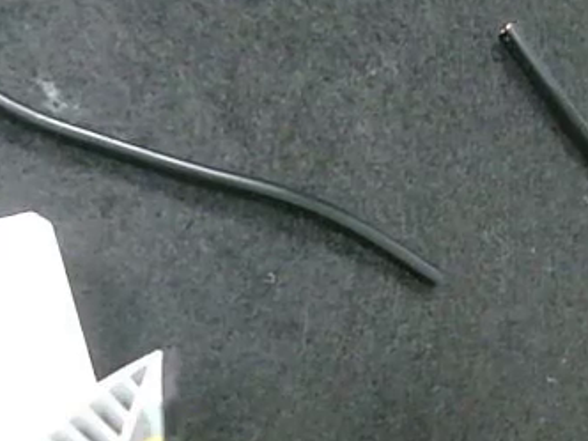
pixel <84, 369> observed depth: 14 centimetres
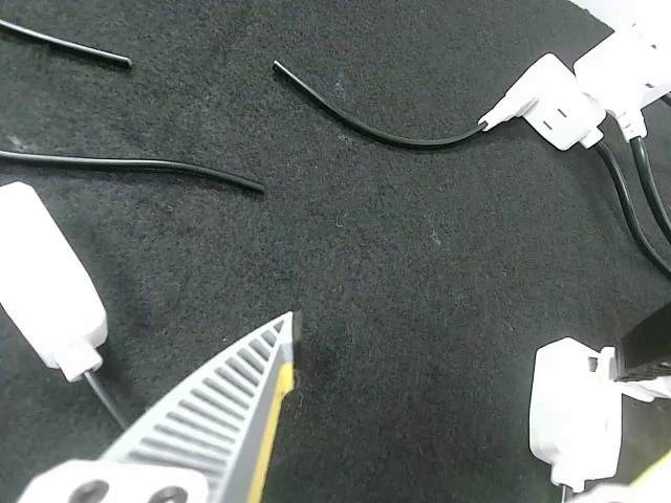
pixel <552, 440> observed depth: 18 centimetres
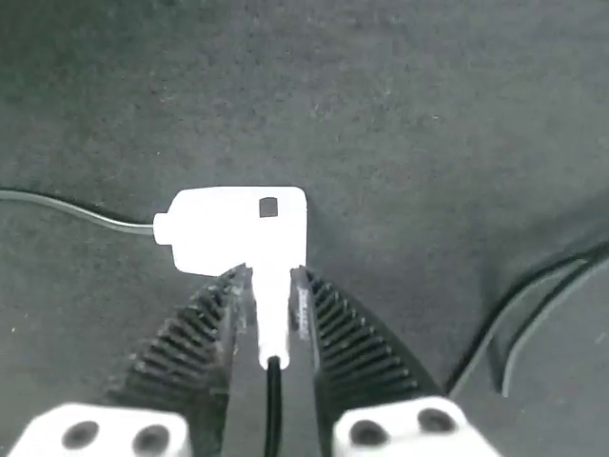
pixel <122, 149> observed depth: 16 centimetres
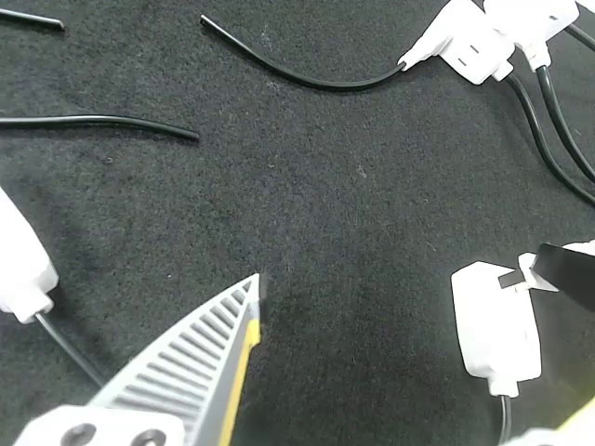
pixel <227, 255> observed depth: 17 centimetres
